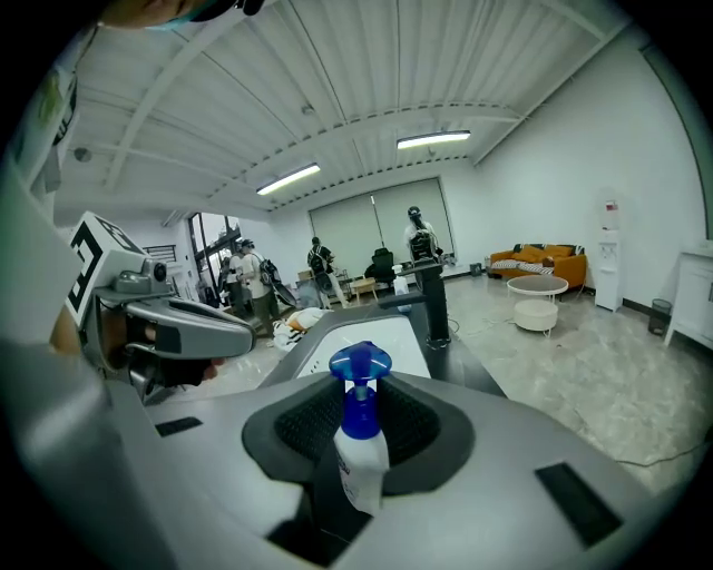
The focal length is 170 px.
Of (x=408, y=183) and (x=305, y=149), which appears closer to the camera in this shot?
(x=305, y=149)

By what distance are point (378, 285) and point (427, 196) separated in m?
2.594

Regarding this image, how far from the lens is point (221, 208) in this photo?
280.0cm

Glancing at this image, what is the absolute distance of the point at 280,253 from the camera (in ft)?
14.721

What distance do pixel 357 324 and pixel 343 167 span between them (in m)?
3.657

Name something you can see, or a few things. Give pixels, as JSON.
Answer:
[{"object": "bottle", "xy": [359, 446]}]

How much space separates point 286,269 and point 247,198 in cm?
212.2

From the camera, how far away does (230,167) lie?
1.952 meters

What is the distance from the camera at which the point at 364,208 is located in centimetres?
405.4

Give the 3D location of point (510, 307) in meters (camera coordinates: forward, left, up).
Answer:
(1.796, -1.988, -0.264)

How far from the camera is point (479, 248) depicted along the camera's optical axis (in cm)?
367.0

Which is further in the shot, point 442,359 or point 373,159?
point 373,159

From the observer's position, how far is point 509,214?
2742mm

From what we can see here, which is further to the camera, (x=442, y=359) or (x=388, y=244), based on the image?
(x=388, y=244)

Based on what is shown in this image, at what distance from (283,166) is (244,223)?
10.033 feet

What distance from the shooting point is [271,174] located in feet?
8.220

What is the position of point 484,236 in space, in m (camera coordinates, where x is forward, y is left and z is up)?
(3.575, -3.078, 1.285)

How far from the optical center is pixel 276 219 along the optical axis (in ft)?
14.145
